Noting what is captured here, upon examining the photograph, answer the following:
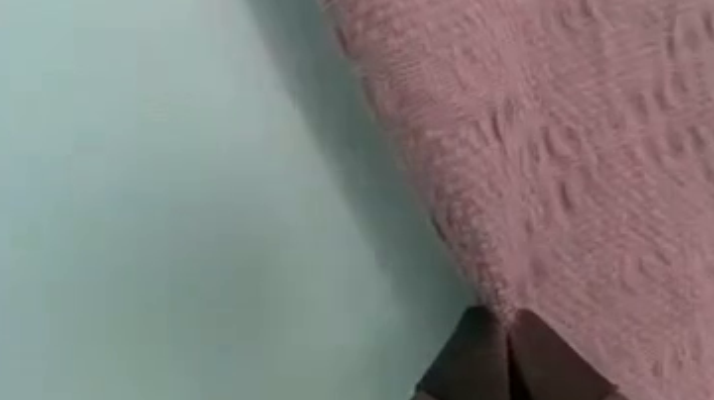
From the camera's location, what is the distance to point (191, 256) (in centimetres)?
11.0

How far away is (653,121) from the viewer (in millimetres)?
126

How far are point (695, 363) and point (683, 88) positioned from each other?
5.8 cm

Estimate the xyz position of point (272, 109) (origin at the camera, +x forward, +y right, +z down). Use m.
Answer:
(0.113, -0.014, -0.015)

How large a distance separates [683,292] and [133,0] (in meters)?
0.117

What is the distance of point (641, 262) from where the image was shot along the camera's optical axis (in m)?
0.125

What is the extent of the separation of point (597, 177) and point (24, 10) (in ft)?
0.335

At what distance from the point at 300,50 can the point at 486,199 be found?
0.042 m

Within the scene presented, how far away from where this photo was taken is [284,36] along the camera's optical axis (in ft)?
0.371

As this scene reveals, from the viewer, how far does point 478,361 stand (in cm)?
8.1

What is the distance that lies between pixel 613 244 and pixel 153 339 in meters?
0.087

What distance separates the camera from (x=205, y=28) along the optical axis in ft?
0.361

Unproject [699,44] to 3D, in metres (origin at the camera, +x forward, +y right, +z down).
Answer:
(0.128, 0.071, -0.033)

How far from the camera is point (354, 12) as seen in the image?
0.111 metres

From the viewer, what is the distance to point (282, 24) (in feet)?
0.371

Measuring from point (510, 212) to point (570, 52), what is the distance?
3.4 cm

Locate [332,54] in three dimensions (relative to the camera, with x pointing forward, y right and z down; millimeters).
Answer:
(115, -4, -25)

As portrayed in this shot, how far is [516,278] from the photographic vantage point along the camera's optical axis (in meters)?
0.118
